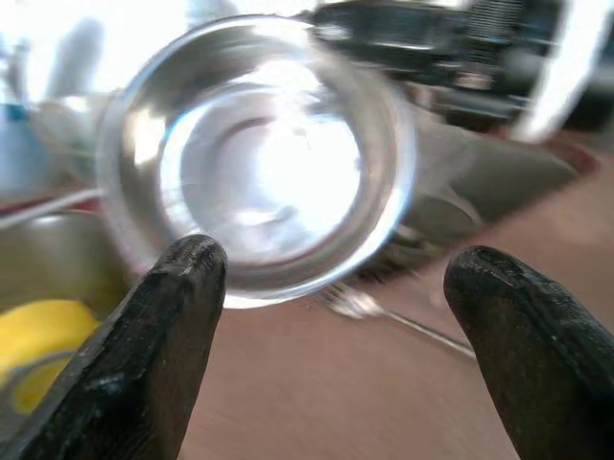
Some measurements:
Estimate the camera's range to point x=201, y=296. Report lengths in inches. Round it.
3
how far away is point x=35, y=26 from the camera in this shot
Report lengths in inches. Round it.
16
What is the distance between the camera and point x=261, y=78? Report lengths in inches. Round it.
7
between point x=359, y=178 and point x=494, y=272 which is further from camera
point x=359, y=178
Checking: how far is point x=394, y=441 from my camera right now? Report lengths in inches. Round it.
7
